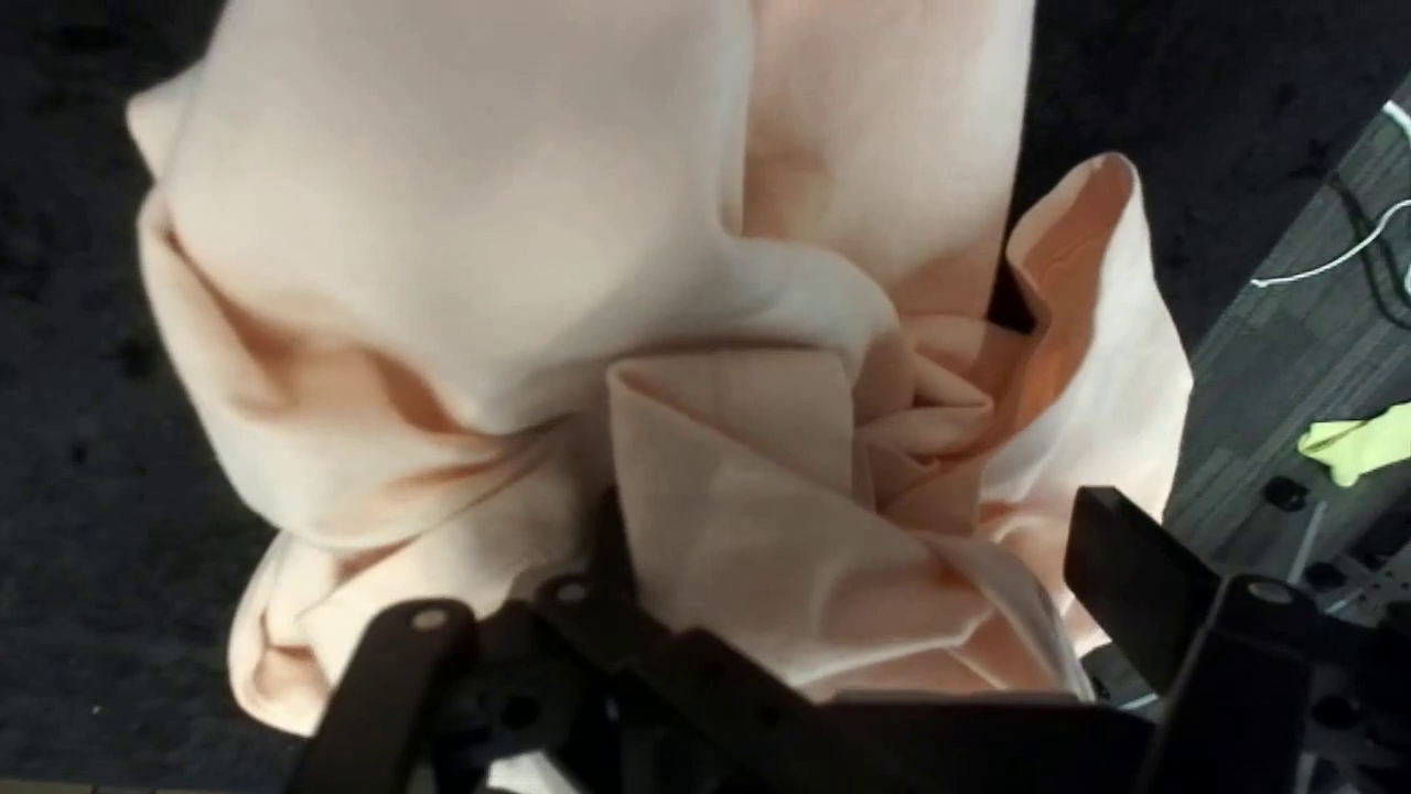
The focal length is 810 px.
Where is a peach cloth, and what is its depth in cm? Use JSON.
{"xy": [616, 265], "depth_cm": 12.4}
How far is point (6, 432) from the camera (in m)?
0.156
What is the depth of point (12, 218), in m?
0.138
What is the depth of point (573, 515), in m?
0.146
